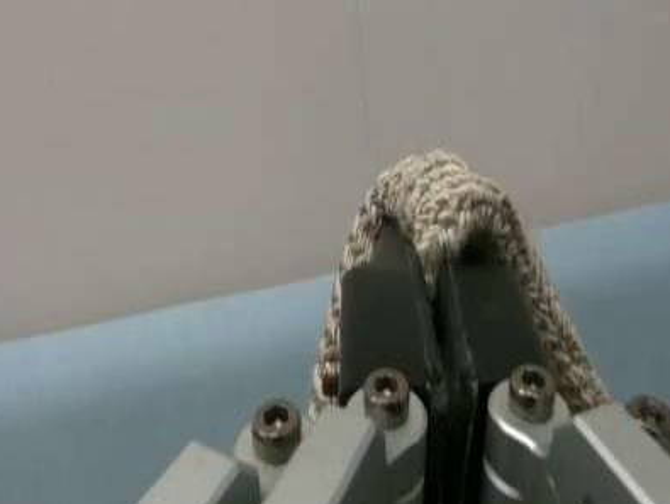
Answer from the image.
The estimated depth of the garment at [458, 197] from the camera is 13 centimetres.
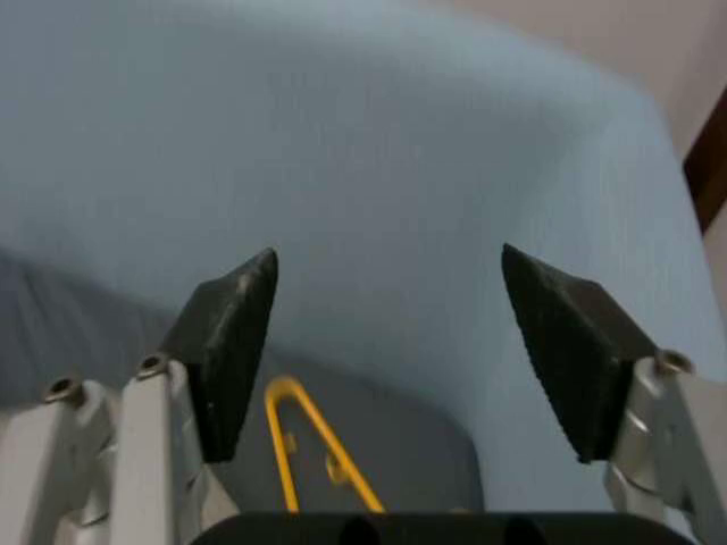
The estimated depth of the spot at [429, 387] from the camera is 52 centimetres.
